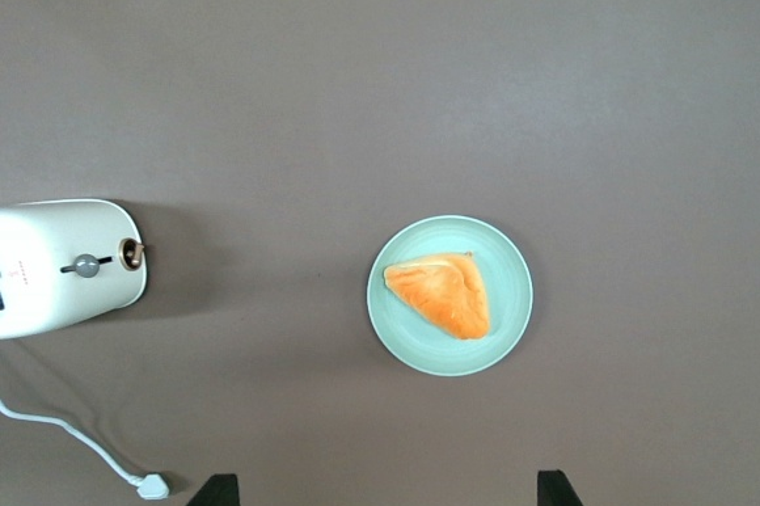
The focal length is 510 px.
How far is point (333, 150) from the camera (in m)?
0.599
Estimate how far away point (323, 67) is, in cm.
58.0
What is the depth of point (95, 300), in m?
0.543
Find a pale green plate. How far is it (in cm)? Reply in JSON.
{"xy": [412, 338], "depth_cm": 63.5}
